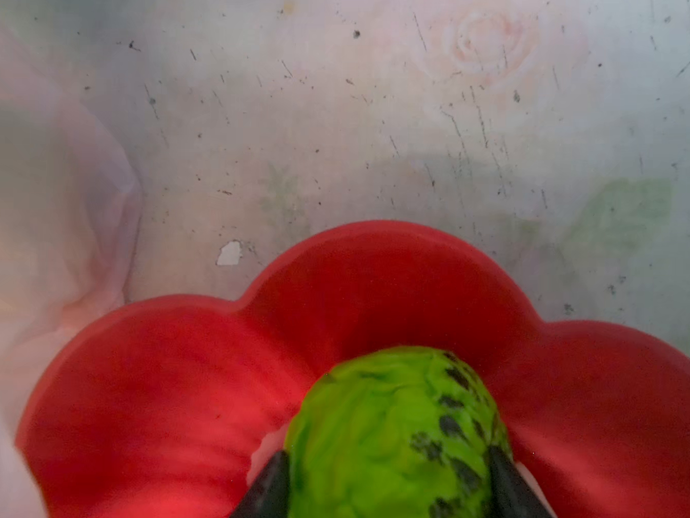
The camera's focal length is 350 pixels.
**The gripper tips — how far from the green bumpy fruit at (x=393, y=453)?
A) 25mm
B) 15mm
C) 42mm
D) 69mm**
A

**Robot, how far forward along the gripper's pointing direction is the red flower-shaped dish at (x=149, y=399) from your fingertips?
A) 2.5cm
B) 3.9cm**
A

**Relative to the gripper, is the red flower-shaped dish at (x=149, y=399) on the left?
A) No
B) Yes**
B

